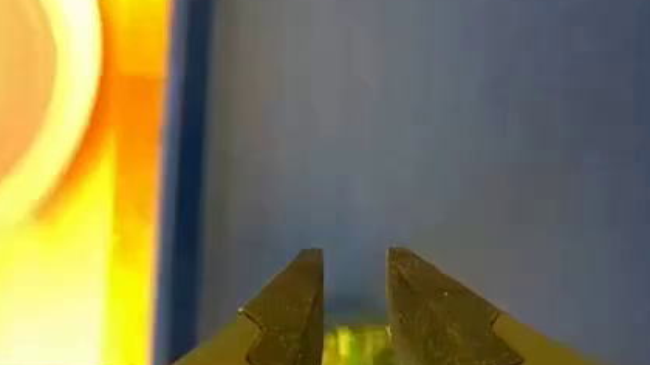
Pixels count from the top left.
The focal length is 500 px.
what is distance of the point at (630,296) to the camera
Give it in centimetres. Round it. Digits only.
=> 31
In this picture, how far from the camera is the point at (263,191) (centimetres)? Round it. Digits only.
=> 30
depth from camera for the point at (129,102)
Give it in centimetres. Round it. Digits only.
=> 31
